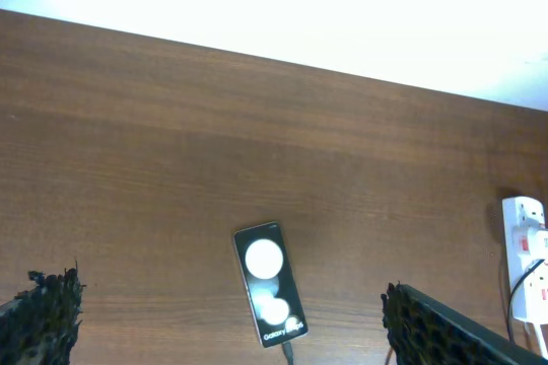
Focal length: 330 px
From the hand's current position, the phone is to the right.
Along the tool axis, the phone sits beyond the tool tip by 28 cm.
